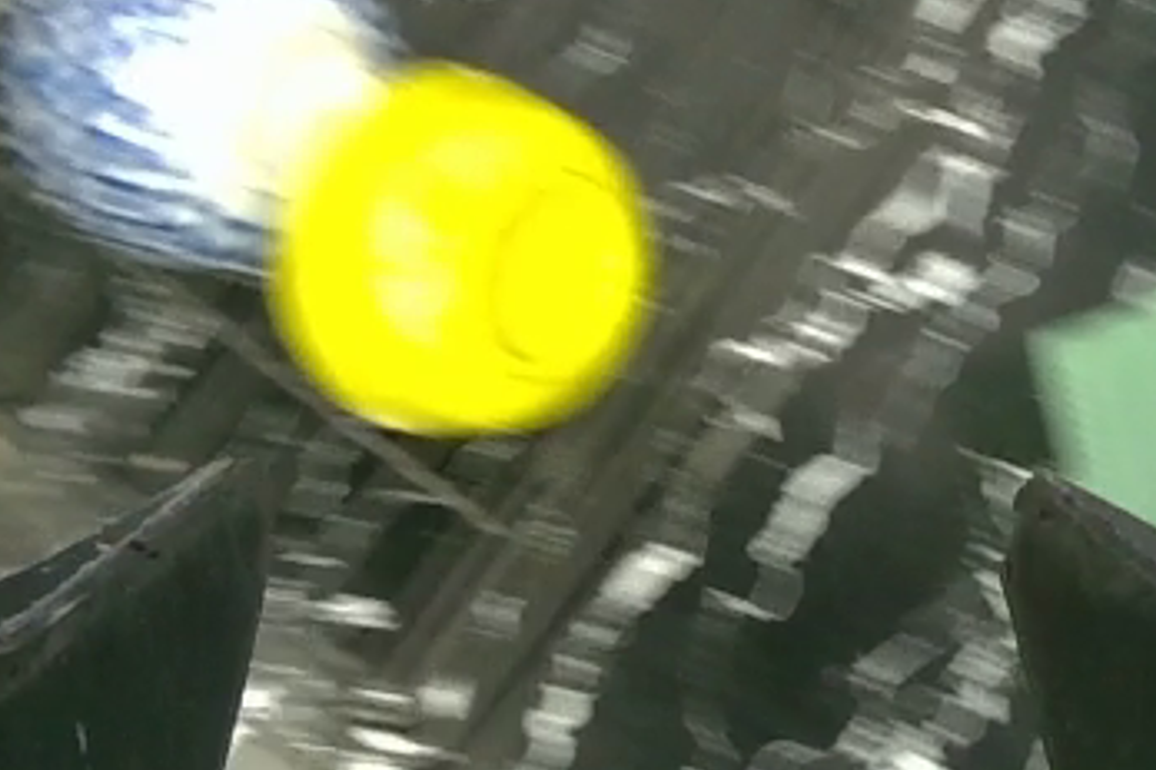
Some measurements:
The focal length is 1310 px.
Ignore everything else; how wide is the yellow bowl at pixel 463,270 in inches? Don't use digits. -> Four inches.
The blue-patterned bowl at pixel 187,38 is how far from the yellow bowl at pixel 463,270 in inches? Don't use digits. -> Four inches.
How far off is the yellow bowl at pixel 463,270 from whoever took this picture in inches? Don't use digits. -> Fourteen inches.
